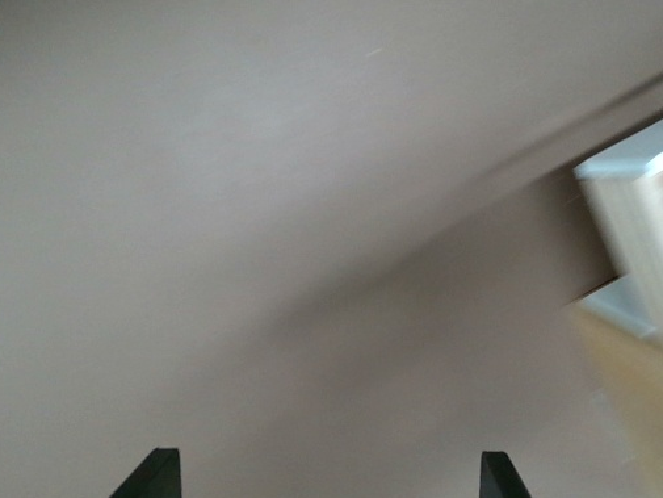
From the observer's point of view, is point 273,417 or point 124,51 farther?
point 273,417

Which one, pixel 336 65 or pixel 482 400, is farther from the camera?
pixel 482 400

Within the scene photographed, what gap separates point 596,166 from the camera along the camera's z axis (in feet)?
1.205

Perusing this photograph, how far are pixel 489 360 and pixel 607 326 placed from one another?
0.369 ft

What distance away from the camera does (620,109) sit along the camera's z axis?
0.446m

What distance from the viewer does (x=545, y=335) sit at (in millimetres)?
479

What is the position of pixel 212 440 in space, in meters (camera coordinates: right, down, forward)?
(-0.112, 0.180, 0.477)

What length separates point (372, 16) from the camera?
422 millimetres

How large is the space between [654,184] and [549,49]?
7.59 inches

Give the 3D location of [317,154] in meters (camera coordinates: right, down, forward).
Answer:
(-0.012, -0.080, 0.439)

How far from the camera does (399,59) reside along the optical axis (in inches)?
16.88

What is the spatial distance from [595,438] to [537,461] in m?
0.065

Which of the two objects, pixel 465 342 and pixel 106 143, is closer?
pixel 106 143

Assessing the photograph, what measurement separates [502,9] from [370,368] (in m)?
0.335

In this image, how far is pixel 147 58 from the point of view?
419 millimetres

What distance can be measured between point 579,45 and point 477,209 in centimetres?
16.7

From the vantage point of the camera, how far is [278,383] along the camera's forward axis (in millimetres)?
471

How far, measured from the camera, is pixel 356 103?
43.3cm

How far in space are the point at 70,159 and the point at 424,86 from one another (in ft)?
0.981

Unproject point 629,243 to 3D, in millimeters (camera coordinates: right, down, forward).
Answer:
(214, -4, 350)

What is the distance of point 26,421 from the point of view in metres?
0.464
